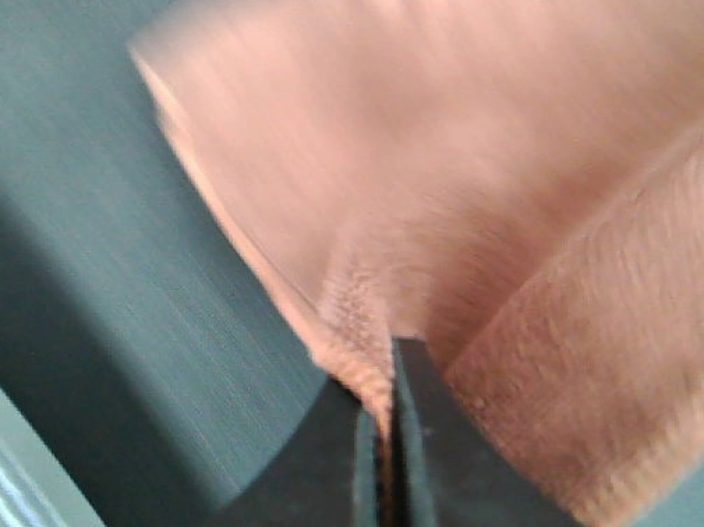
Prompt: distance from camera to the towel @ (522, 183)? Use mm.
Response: 255

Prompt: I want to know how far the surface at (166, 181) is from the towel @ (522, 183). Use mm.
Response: 135

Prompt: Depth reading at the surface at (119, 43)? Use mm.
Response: 258

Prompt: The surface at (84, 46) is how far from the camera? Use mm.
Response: 258

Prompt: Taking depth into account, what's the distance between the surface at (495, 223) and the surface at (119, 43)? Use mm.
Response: 157

